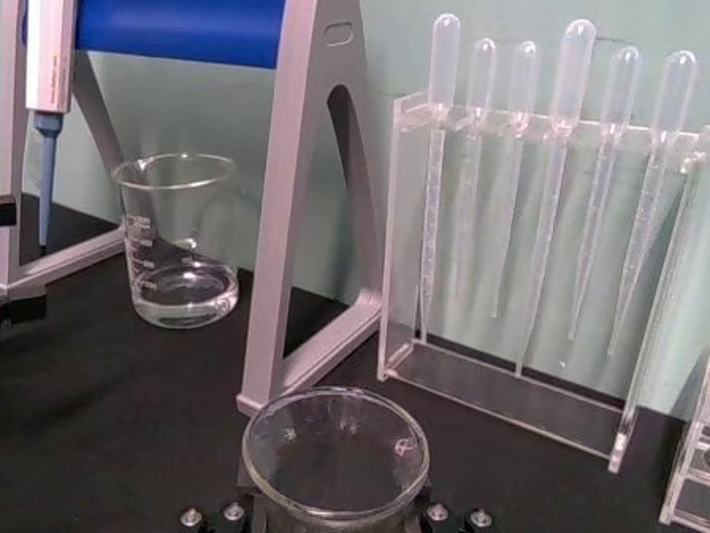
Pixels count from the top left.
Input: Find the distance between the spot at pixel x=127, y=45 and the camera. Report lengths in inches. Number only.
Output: 16
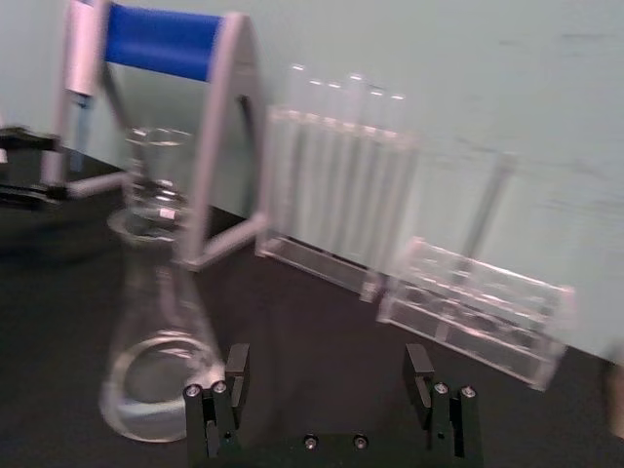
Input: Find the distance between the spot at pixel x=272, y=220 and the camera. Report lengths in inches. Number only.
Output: 19
